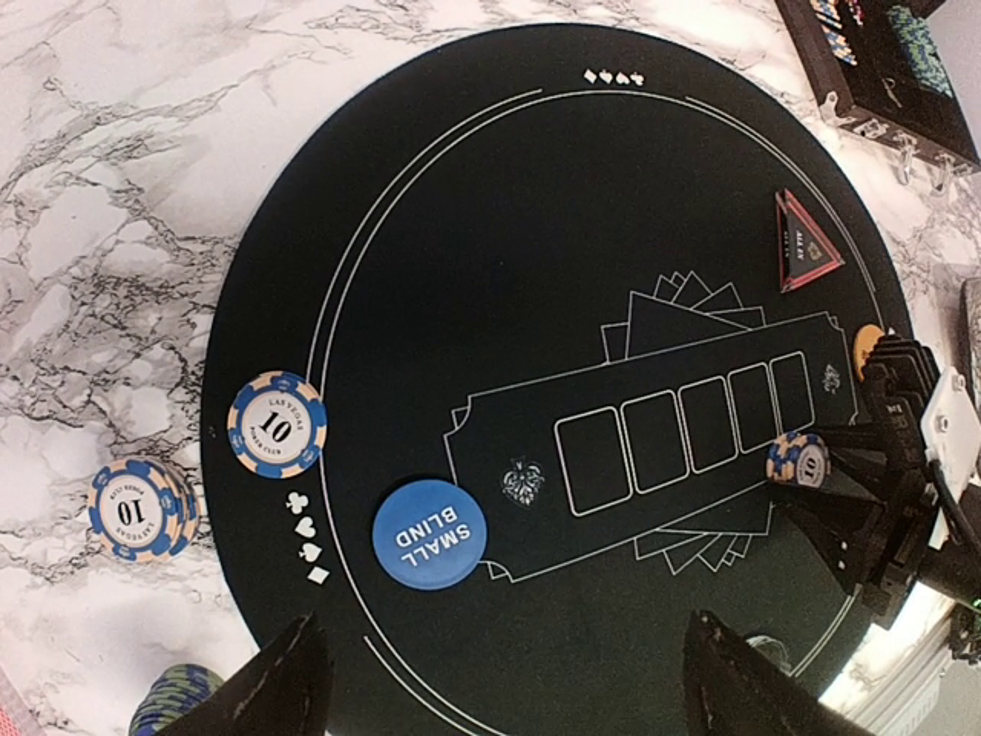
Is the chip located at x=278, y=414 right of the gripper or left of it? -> Left.
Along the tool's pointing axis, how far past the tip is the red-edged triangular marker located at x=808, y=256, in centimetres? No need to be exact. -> 23 centimetres.
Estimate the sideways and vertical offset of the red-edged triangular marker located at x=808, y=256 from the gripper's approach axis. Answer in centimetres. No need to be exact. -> Right 20 centimetres and up 4 centimetres.
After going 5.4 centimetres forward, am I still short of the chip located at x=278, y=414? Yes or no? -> Yes.
